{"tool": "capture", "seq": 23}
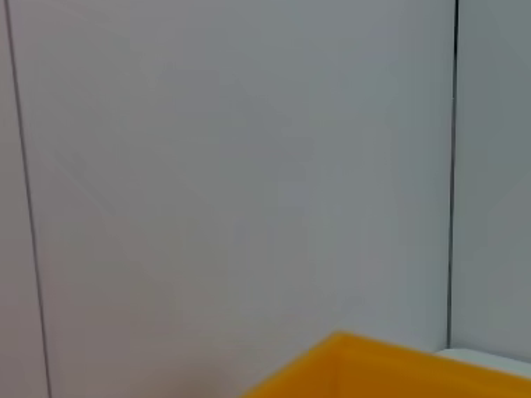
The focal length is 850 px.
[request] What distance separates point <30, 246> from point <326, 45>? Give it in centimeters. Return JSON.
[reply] {"estimate_cm": 23.3}
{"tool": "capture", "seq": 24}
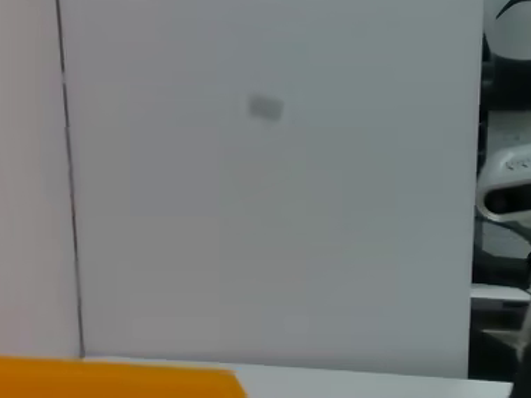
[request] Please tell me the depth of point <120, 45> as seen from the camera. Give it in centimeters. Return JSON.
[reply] {"estimate_cm": 81.2}
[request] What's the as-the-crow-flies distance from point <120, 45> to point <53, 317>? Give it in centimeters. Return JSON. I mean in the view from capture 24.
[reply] {"estimate_cm": 27.1}
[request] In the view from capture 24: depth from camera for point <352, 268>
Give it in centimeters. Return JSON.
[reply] {"estimate_cm": 83.1}
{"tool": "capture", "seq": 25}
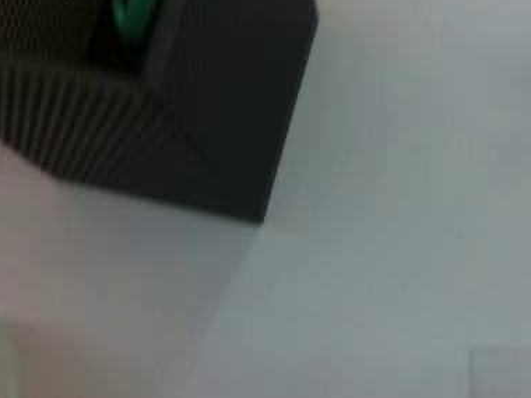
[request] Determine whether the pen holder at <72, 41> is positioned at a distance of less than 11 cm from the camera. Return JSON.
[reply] {"estimate": false}
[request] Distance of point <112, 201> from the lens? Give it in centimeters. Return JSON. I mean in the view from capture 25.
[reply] {"estimate_cm": 26.7}
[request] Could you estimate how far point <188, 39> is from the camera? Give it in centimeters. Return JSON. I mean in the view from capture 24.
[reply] {"estimate_cm": 80.2}
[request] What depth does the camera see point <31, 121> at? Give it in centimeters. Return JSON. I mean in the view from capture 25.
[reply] {"estimate_cm": 20.5}
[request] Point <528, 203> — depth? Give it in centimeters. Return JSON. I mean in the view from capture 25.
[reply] {"estimate_cm": 24.3}
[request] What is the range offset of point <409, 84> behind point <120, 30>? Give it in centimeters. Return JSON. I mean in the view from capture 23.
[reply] {"estimate_cm": 21.1}
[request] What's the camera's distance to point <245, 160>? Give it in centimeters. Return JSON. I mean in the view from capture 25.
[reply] {"estimate_cm": 22.6}
